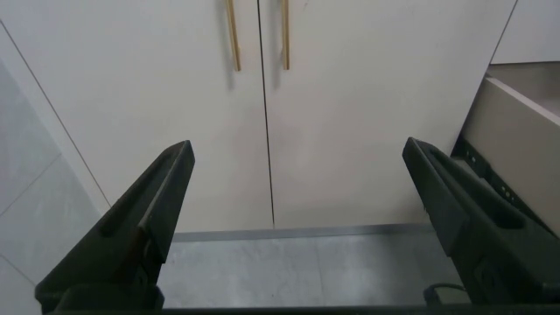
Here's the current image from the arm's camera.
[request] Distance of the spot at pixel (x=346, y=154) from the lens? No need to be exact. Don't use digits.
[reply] sixty-three centimetres
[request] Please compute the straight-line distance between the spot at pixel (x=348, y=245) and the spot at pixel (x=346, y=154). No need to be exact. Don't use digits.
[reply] thirty-seven centimetres
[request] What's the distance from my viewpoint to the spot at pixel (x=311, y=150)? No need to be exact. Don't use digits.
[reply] sixty-two centimetres
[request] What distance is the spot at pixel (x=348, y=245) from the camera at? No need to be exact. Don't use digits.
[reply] eighty-seven centimetres
